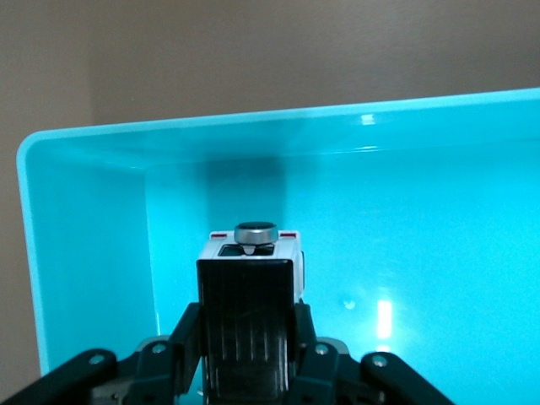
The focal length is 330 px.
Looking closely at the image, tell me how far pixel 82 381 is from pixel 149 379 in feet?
0.073

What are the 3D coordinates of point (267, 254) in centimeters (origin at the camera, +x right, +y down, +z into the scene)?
(-0.2, 2.2, 14.1)

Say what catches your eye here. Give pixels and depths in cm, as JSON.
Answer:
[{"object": "white jeep toy", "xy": [251, 291], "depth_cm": 13.6}]

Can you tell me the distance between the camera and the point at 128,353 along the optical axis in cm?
19.0

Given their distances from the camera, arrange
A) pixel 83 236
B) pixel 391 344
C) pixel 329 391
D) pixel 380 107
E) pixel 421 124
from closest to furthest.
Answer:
pixel 329 391
pixel 380 107
pixel 421 124
pixel 83 236
pixel 391 344

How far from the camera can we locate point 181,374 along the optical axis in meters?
0.121

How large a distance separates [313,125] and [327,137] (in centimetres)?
2.4

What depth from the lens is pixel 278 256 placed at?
138mm

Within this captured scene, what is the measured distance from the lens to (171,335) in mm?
127

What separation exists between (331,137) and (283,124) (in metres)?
0.035

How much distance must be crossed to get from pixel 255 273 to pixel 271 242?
18 mm

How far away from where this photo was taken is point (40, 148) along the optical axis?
0.136 meters

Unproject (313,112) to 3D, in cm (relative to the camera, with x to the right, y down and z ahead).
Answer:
(1.5, -3.4, 12.2)

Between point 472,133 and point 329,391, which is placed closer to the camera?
point 329,391

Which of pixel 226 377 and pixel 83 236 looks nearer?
pixel 226 377

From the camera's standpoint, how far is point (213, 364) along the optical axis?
0.138 meters

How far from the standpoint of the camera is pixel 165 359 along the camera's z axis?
0.364 ft

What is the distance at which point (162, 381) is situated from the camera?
0.097 metres
